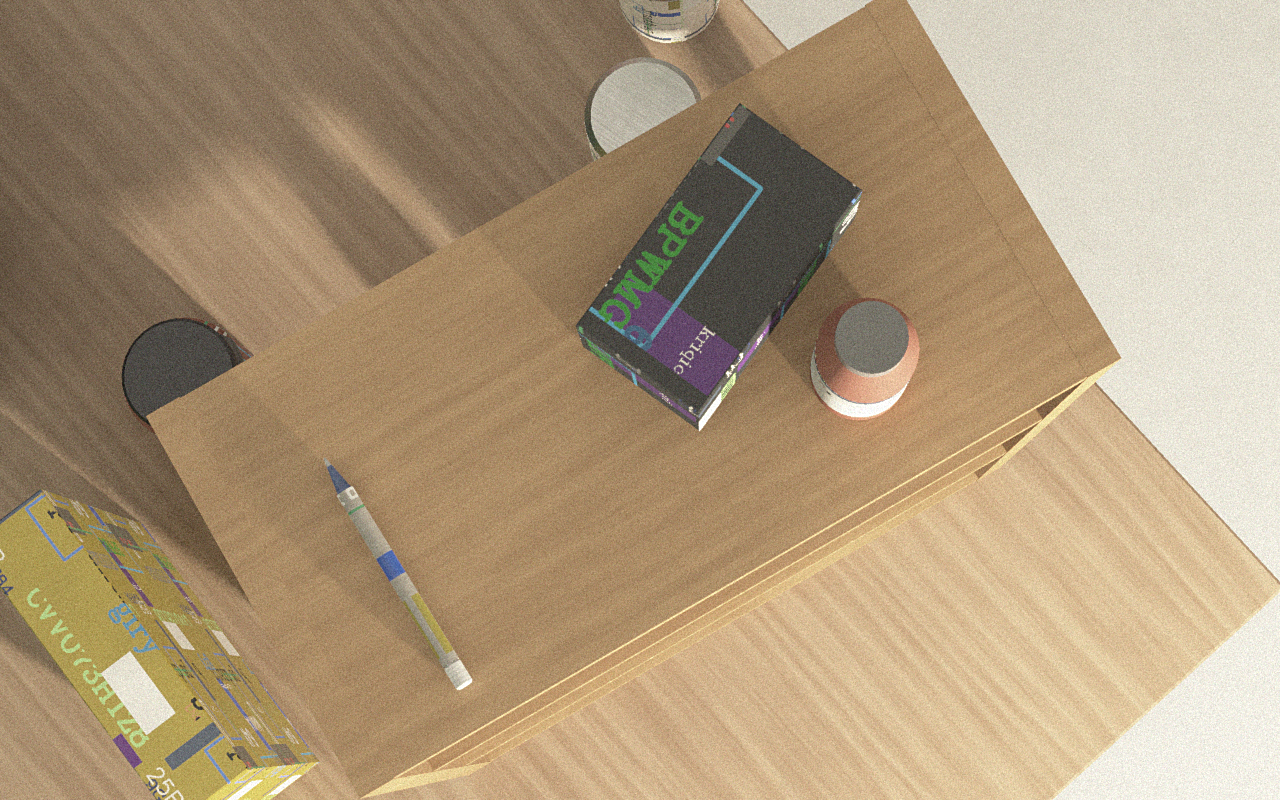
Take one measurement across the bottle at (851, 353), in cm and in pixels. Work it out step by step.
Physical size ≈ 4.2 cm
Edge pixels: (817, 336), (908, 381)
Size in pixels = √((908 − 817)² + (381 − 336)²) = 102 px
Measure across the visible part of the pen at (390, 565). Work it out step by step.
Physical size ≈ 12.0 cm
Edge pixels: (324, 457), (465, 685)
Size in pixels = √((465 − 324)² + (685 − 457)²) = 268 px
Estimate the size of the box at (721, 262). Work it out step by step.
Physical size ≈ 12.5 cm
Edge pixels: (634, 382), (804, 149)
Size in pixels = √((804 − 634)² + (382 − 149)²) = 288 px
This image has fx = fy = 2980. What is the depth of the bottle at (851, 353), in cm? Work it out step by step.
Depth = focal length × physical size ÷ size in pixels = 2980 × 4.2 ÷ 102 = 122.7 cm
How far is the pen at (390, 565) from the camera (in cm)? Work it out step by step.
Depth = focal length × physical size ÷ size in pixels = 2980 × 12.0 ÷ 268 = 133.4 cm
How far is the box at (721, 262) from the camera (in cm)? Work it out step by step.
Depth = focal length × physical size ÷ size in pixels = 2980 × 12.5 ÷ 288 = 129.3 cm
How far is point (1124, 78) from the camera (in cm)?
265.7
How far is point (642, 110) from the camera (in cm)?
183.4
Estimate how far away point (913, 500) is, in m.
1.708
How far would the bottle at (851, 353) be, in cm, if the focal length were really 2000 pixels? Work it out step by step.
Depth = focal length × physical size ÷ size in pixels = 2000 × 4.2 ÷ 102 = 82.4 cm
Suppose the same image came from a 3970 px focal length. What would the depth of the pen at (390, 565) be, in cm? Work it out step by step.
Depth = focal length × physical size ÷ size in pixels = 3970 × 12.0 ÷ 268 = 177.8 cm
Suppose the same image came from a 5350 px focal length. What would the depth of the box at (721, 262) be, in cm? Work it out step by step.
Depth = focal length × physical size ÷ size in pixels = 5350 × 12.5 ÷ 288 = 232.2 cm
